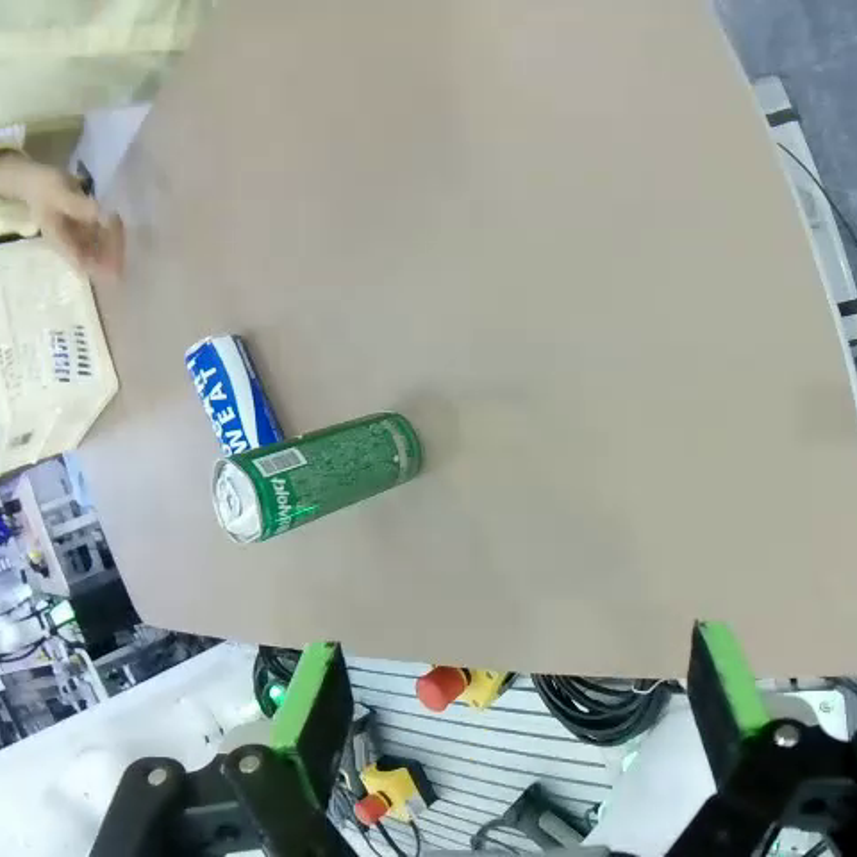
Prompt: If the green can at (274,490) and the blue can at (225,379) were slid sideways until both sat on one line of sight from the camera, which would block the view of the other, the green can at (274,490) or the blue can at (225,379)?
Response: The green can

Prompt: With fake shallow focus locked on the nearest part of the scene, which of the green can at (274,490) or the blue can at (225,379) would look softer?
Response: The blue can

